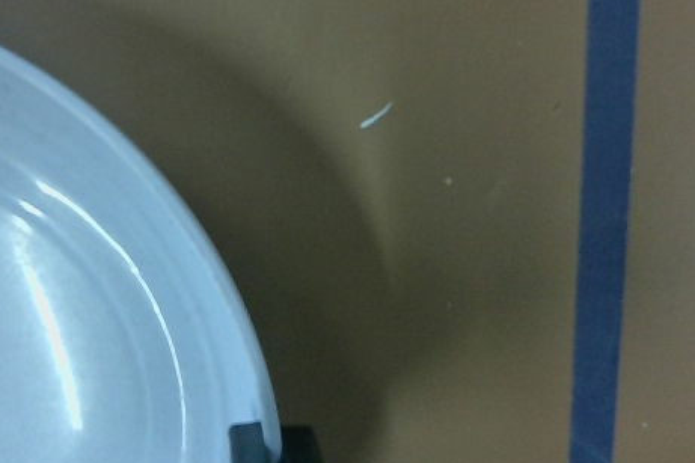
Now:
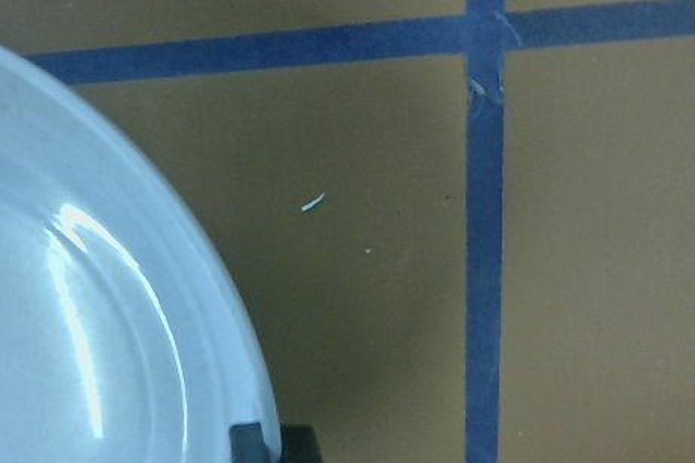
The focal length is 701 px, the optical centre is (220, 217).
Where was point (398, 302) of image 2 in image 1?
[487, 249]
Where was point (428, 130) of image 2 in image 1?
[535, 12]
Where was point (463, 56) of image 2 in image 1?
out of view
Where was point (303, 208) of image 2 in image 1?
[363, 125]
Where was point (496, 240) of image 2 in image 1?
[624, 163]
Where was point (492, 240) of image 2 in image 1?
[617, 163]
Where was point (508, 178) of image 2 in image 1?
[644, 77]
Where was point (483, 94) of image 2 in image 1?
out of view
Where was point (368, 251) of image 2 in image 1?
[448, 180]
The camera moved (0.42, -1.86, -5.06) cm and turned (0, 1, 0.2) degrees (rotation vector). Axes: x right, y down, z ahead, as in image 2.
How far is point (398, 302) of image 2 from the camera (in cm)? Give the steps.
In image 1: (487, 249)
Lens distortion: small
Without the rotation = (487, 249) rotated by (0, -1, -0.2) degrees = (473, 248)
Shift in x = 473 - 398 = 75 px
Pixels from centre = 473 - 220 = 253 px
Depth = (focal length × move right - pixels from centre × move ahead) / shift = (701 × 0.42 - 253 × (-5.06)) / 75 = (294.42 - (-1280.18)) / 75 = 1574.6 / 75 = 21.0 cm
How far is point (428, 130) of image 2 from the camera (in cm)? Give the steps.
In image 1: (535, 12)
Lens distortion: small
Without the rotation = (535, 12) rotated by (0, -1, -0.2) degrees = (520, 12)
Shift in y = 12 - 130 = -118 px
Pixels from centre = 12 - 217 = -205 px
Depth = (focal length × move down - pixels from centre × move ahead) / shift = (701 × (-1.86) - (-205) × (-5.06)) / (-118) = (-1303.86 - 1037.3) / (-118) = -2341.16 / (-118) = 19.8 cm
